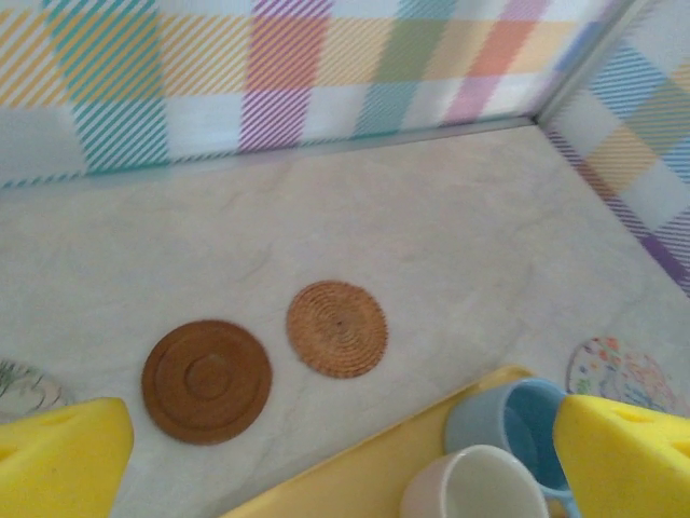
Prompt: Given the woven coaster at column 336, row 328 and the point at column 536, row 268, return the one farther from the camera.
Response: point at column 536, row 268

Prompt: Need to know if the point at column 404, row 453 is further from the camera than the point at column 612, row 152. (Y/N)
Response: N

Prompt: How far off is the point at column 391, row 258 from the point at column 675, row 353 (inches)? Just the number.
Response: 15.9

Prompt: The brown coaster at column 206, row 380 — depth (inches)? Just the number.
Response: 14.5

